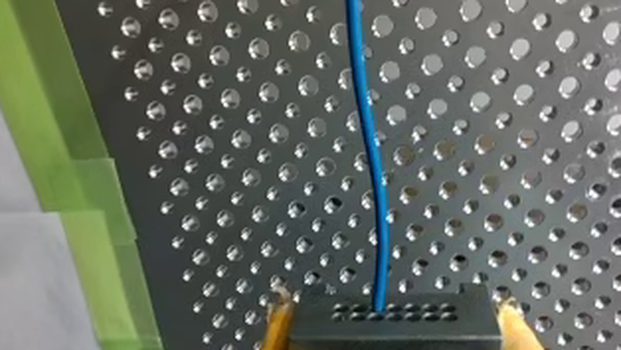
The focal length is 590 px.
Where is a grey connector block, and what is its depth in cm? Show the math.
Position in the image: (418, 347)
Edges: (289, 343), (498, 335)
Apparent span = √((498 - 289)² + (343 - 335)²) = 209 px
Physical span ≈ 4.1 cm
Distance = focal length · physical span / apparent span = 590 · 4.1 / 209 = 11.6 cm
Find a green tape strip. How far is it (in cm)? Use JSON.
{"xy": [12, 20], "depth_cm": 29.2}
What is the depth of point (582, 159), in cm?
28.4
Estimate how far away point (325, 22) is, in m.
0.275
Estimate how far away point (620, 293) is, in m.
0.307
